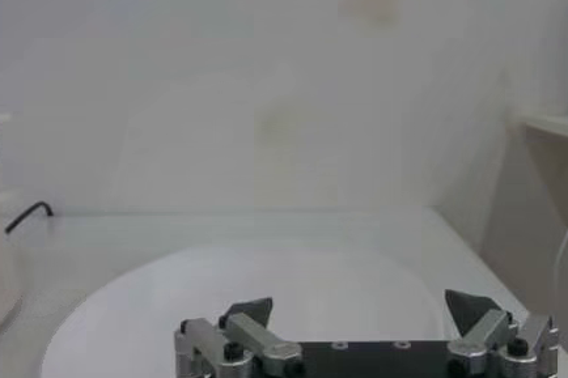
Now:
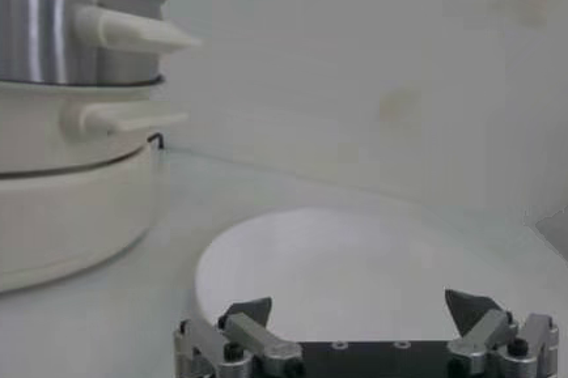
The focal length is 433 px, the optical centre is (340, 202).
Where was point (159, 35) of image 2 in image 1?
out of view
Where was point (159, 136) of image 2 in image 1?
[42, 205]
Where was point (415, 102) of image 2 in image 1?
[293, 117]
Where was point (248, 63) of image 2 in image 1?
[119, 112]
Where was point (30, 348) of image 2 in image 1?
out of view
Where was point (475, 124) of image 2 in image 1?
[355, 126]
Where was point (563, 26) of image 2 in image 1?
[412, 19]
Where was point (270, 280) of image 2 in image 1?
[149, 333]
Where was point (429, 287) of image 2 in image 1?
[314, 298]
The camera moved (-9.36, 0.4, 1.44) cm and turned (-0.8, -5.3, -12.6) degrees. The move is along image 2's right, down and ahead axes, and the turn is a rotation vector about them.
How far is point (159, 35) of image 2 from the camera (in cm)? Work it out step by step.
Match in image 1: out of view, so can't triangulate
Depth by eye: about 29.0 cm
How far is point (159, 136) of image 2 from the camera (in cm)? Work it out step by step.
Match in image 1: (42, 205)
Lens distortion: small
Corrected for the turn = (42, 205) rotated by (0.8, 5.3, 12.6) degrees = (104, 142)
Parallax in x = 104 - 159 = -55 px
Pixels from centre = 104 - 340 = -236 px
Depth = (focal length * move right - pixels from centre * move ahead) / parallax = (433 * (-9.36) - (-236) * 1.44) / (-55) = (-4052.88 - (-339.84)) / (-55) = -3713.04 / (-55) = 67.5 cm
